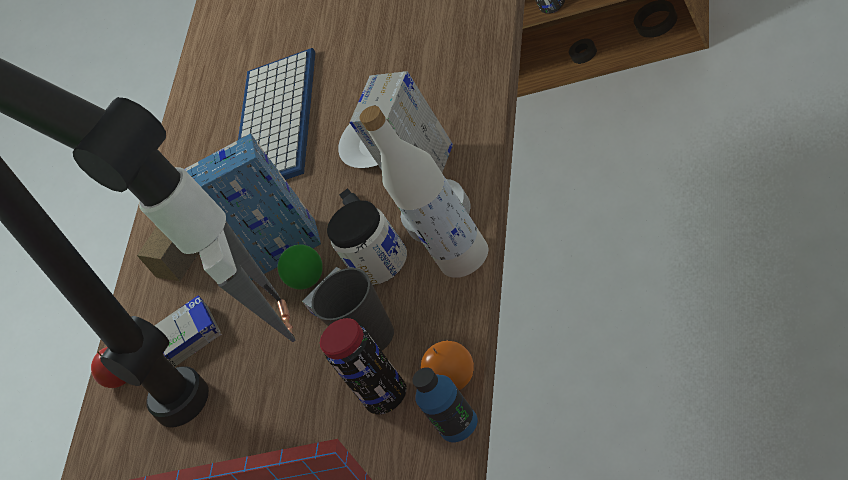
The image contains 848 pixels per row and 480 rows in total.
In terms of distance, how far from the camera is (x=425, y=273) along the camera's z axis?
7.712ft

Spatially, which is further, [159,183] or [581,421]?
[581,421]

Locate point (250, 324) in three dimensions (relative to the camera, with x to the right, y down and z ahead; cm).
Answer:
(-25.9, 12.6, 244.6)

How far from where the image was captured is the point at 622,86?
12.071 ft

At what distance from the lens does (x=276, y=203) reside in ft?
7.953

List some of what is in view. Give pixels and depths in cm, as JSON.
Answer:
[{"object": "bottle", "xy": [444, 405], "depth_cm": 206.9}, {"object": "cup", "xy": [353, 304], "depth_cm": 230.9}]

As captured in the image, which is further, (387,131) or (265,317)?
(387,131)

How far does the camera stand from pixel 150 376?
2315mm

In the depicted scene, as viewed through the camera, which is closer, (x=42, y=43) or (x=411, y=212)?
(x=411, y=212)

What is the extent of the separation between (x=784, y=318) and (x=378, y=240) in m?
1.052

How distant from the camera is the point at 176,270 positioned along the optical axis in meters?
2.577

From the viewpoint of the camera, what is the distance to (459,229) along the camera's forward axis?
7.416ft

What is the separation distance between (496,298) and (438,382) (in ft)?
0.803

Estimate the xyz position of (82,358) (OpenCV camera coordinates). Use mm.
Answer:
(-813, 282, 3900)

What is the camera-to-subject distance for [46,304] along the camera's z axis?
410.2cm

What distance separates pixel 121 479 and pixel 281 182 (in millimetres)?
492

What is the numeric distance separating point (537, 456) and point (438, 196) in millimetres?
1025

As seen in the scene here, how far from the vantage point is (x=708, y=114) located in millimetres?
3500
